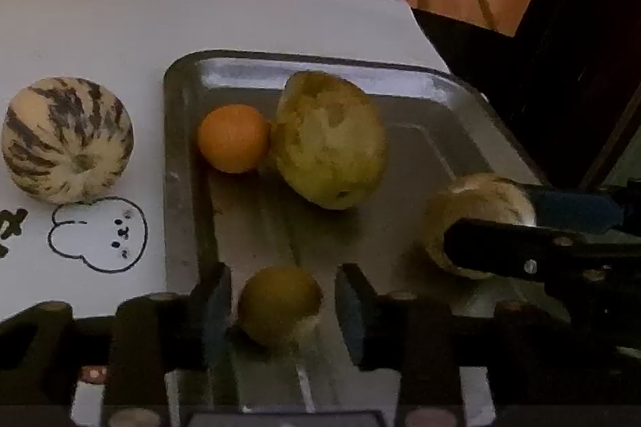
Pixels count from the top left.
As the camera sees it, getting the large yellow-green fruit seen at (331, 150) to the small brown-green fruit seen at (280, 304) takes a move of 2.1cm left, 4.9cm down and 4.9cm back.
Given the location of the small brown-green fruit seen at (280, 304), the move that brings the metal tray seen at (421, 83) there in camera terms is 9.6cm left, 9.5cm down and 17.7cm back.
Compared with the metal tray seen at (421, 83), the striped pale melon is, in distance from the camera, closer.
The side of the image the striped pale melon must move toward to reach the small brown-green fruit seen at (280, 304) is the left.
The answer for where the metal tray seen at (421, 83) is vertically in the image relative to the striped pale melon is up.
